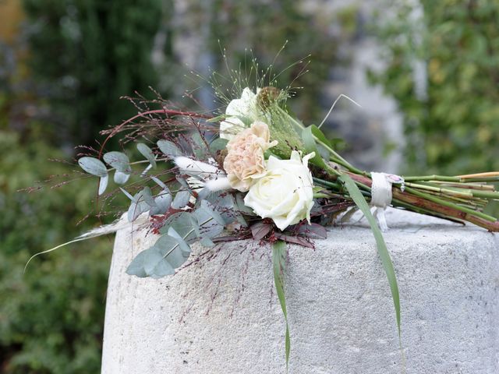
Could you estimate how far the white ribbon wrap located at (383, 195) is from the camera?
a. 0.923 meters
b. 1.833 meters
a.
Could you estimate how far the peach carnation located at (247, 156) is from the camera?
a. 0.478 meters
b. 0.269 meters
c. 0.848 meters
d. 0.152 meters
c.
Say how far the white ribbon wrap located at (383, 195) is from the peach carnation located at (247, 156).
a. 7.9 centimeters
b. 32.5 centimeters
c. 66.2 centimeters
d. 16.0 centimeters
d.
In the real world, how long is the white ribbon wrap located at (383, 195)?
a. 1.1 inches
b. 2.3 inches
b.
